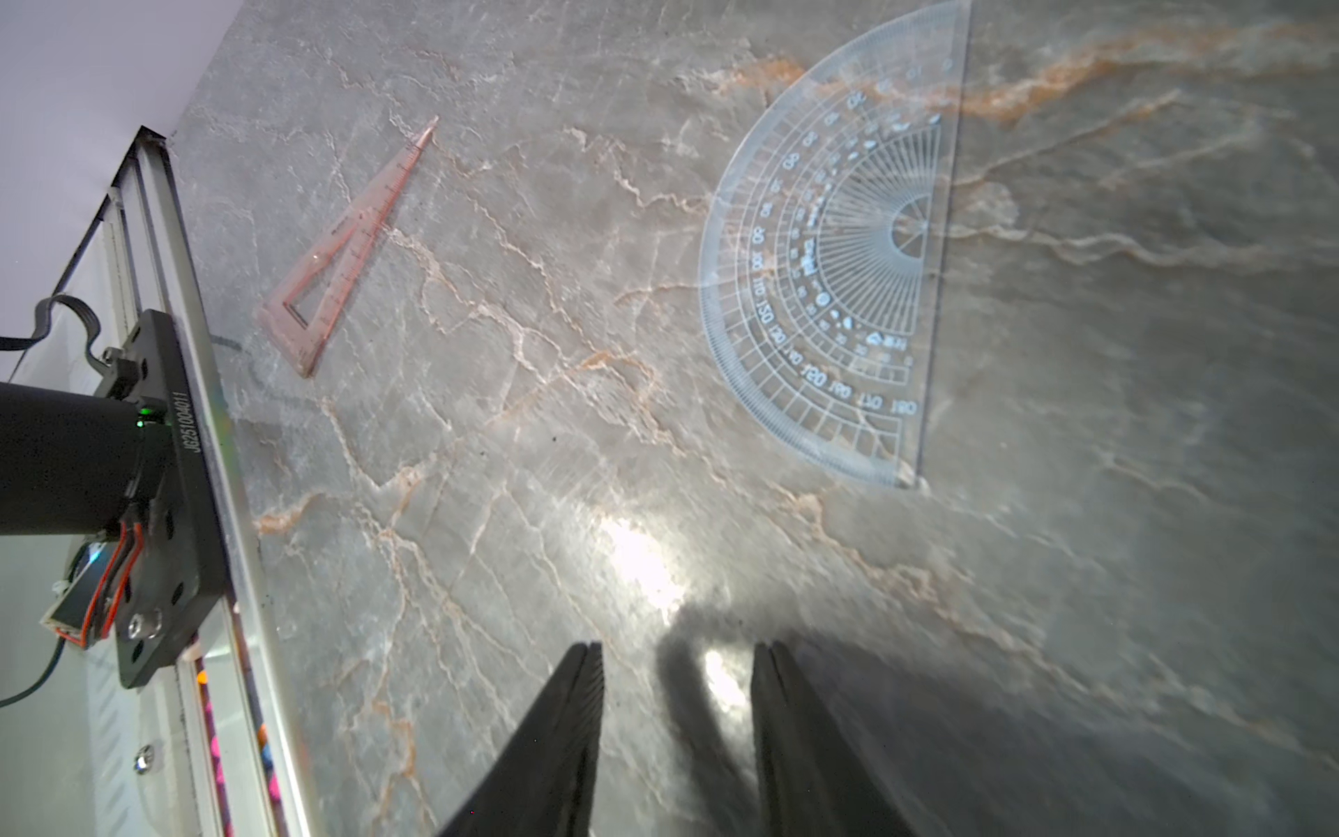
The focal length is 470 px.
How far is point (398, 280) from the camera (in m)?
0.18
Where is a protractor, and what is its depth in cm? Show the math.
Pixel: (830, 204)
Opposite edges: (800, 452), (844, 46)
Span in pixels = √((844 − 800)² + (452 − 46)²) = 408 px
Real span ≈ 9.7 cm
Depth = focal length × real span / span in pixels = 470 × 9.7 / 408 = 11.2 cm
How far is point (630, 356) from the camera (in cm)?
12.9
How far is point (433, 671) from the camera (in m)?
0.14
